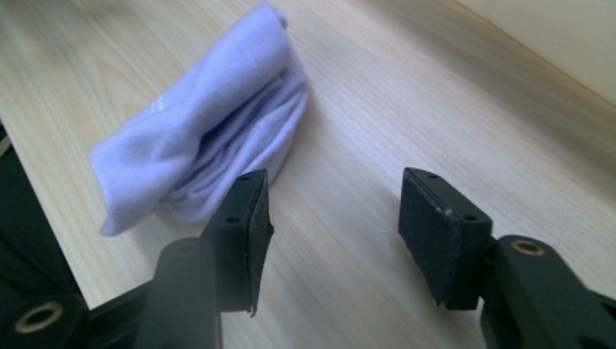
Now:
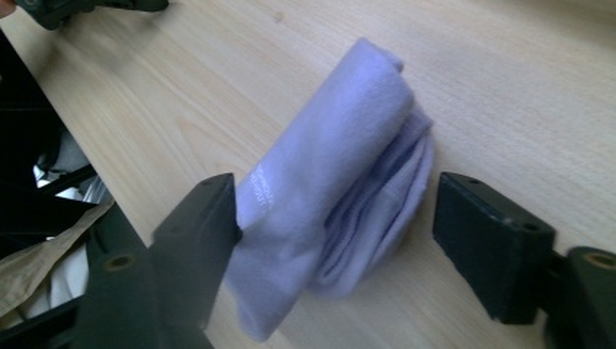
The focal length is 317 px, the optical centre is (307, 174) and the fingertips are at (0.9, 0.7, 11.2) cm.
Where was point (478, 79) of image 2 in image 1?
[355, 67]
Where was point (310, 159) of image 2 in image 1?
[196, 76]
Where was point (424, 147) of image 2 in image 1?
[299, 99]
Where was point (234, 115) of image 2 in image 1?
[155, 65]
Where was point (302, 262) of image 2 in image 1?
[171, 164]
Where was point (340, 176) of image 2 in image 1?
[217, 91]
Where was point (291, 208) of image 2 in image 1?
[171, 110]
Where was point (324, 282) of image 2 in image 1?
[193, 198]
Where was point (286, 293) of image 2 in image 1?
[148, 187]
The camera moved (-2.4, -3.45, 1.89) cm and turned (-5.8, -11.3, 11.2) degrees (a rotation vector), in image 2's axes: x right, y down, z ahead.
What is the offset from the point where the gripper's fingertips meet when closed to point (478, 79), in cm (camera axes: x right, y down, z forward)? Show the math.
Match in image 1: (355, 67)
Lens distortion: small
Without the rotation = (355, 67) rotated by (5.8, 11.3, -11.2) degrees = (397, 10)
Parallax in x = 397 − 478 = -81 px
Pixels from centre = 397 − 307 = 90 px
Depth = (focal length × move right − pixels from centre × move ahead) / parallax = (317 × (-2.4) − 90 × 1.89) / (-81) = (-760.8 − 170.1) / (-81) = -930.9 / (-81) = 11.5 cm
Right of the camera = (x − centre x) × depth / focal length = (478 − 307) × 11.5 / 317 = 6.2 cm
Down from the camera = (y − centre y) × depth / focal length = (79 − 174) × 11.5 / 317 = -3.4 cm
From the fingertips = (right, down, depth) − fingertips = (6.2, -3.4, 11.5) − (0.9, 0.7, 11.2) = (5.3, -4.1, 0.3) cm
Between the fingers? no
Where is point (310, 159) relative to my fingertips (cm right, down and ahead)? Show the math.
Match in image 1: (196, 76)
Lens distortion: small
Without the rotation = (196, 76) rotated by (5.8, 11.3, -11.2) degrees = (240, 63)
Parallax in y = 63 − 159 = -96 px
Pixels from centre = 63 − 174 = -111 px
Depth = (focal length × move down − pixels from centre × move ahead) / parallax = (317 × (-3.45) − (-111) × 1.89) / (-96) = (-1093.65 − (-209.79)) / (-96) = -883.86 / (-96) = 9.2 cm
Right of the camera = (x − centre x) × depth / focal length = (310 − 307) × 9.2 / 317 = 0.1 cm
Down from the camera = (y − centre y) × depth / focal length = (159 − 174) × 9.2 / 317 = -0.4 cm
From the fingertips = (right, down, depth) − fingertips = (0.1, -0.4, 9.2) − (0.9, 0.7, 11.2) = (-0.8, -1.1, -2.0) cm
Between the fingers? maybe
